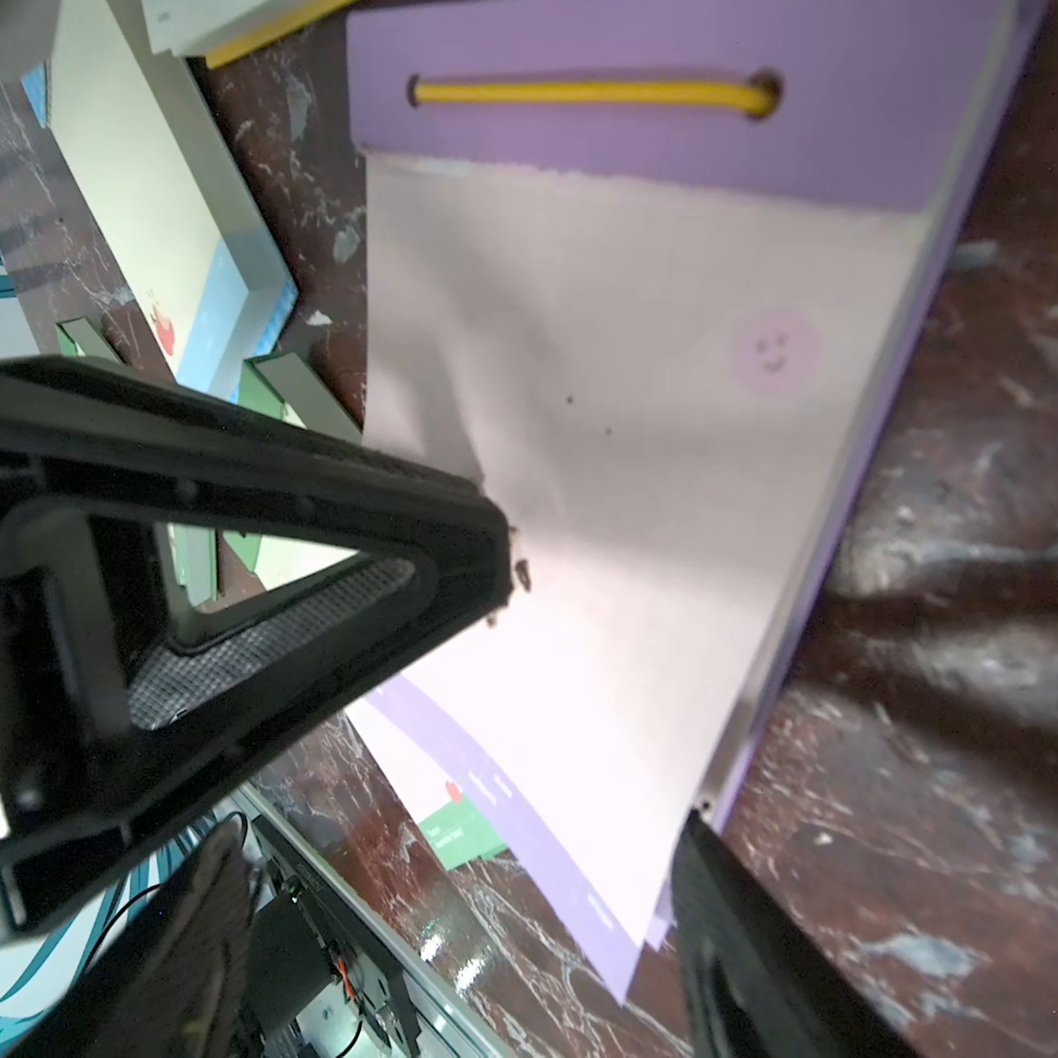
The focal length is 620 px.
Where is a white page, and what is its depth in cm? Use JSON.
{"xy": [580, 309], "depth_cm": 9.3}
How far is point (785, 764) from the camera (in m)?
0.11
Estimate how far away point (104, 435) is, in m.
0.07
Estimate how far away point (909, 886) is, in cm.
10.5
